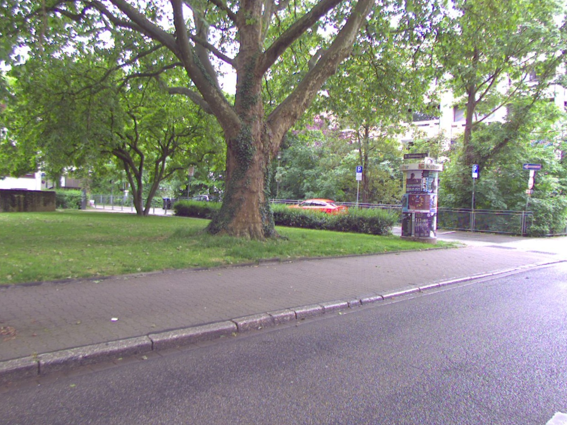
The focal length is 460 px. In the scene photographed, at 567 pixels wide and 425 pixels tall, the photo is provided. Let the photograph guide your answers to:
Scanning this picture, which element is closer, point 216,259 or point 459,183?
point 216,259

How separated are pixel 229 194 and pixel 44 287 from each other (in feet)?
20.8

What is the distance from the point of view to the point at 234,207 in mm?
12181

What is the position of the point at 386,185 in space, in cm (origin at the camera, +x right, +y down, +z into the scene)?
(791, -205, 3665)

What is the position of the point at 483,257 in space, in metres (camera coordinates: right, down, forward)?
(5.71, 1.25, 13.88)

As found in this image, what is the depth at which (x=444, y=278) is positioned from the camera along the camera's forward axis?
9725 millimetres

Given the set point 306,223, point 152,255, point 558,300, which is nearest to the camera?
point 558,300

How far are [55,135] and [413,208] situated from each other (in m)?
13.0

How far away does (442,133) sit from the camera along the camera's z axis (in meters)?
36.4

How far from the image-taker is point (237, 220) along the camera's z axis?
12.2 metres

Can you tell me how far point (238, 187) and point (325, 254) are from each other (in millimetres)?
2865

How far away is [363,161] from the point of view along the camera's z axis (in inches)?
1300

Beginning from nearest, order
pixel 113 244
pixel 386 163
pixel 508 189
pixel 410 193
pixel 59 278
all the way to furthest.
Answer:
pixel 59 278
pixel 113 244
pixel 410 193
pixel 508 189
pixel 386 163

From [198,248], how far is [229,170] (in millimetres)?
2704

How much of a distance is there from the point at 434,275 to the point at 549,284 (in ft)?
7.24

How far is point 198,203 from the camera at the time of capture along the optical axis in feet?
93.8

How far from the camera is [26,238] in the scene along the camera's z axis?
11243 millimetres

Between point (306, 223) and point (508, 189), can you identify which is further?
point (508, 189)

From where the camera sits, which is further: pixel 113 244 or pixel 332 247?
pixel 332 247

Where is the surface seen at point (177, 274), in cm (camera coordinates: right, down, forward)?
(-192, 108, 807)

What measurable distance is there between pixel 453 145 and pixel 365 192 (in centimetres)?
800

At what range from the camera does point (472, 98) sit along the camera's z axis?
27.0 metres

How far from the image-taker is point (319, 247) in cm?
1218
